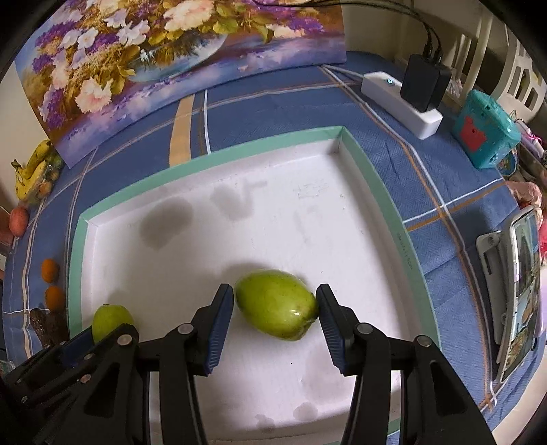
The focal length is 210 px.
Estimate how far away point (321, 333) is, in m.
0.123
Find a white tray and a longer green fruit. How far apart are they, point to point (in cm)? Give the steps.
White tray: at (293, 203), depth: about 16.1 cm
Longer green fruit: at (274, 300), depth: about 9.9 cm
Gap in the image plane: about 5.9 cm
Depth gap = 16.1 - 9.9 = 6.2 cm
Straight-line distance = sqrt(gap in the image plane^2 + depth gap^2) = sqrt(5.9^2 + 6.2^2) = 8.6 cm
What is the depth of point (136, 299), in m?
0.145
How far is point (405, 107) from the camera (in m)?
0.172
